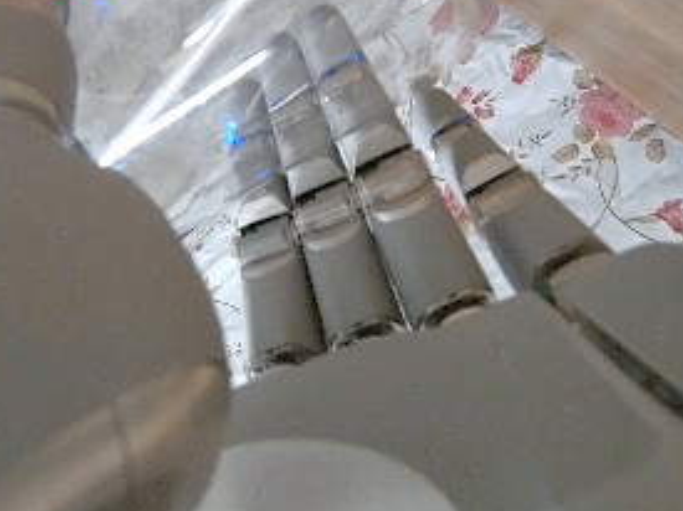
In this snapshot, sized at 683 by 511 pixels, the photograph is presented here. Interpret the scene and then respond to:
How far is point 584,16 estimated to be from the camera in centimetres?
43.3

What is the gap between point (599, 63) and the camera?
50.7cm

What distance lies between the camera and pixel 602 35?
440 mm

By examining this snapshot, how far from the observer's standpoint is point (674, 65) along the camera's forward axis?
372mm

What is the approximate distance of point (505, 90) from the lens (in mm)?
626
